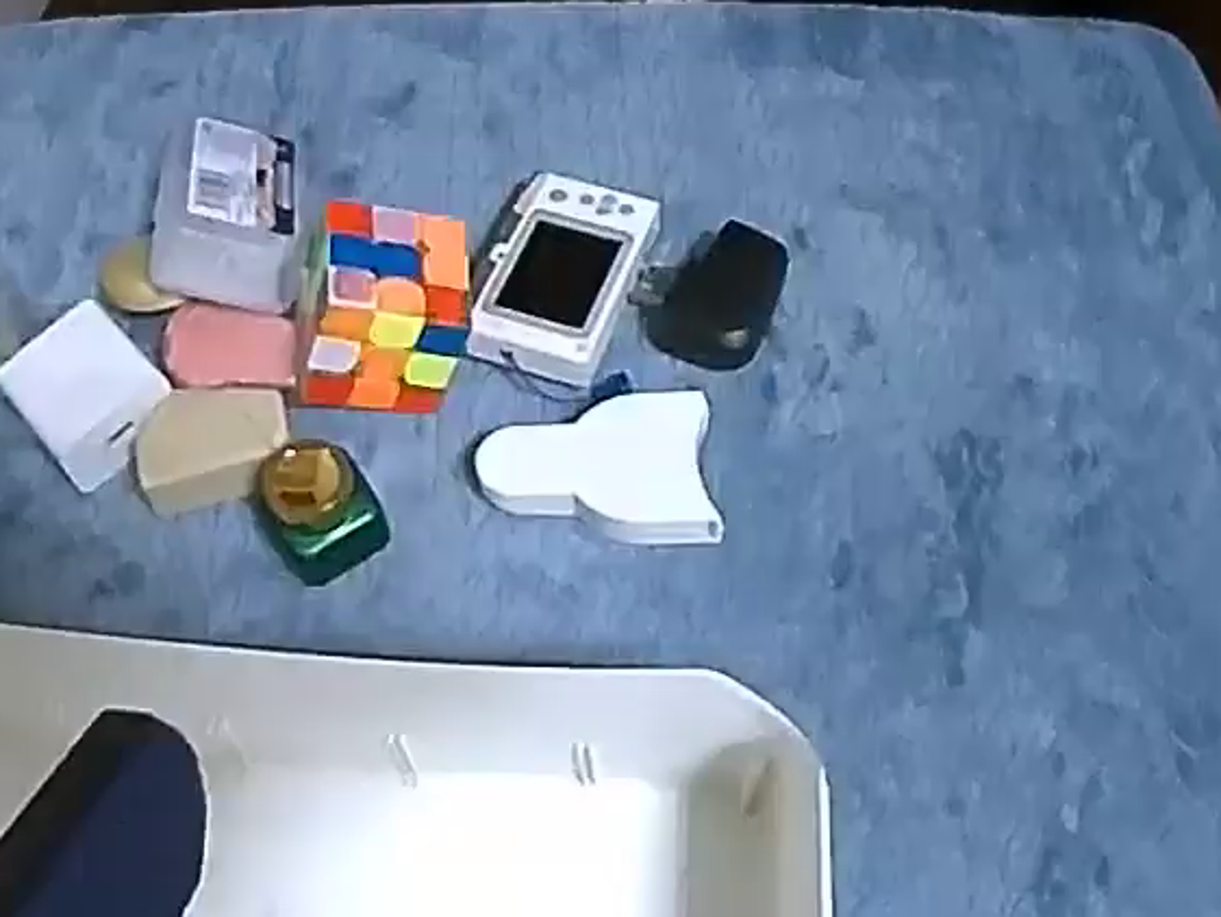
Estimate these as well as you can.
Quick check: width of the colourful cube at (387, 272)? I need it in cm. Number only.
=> 5.9
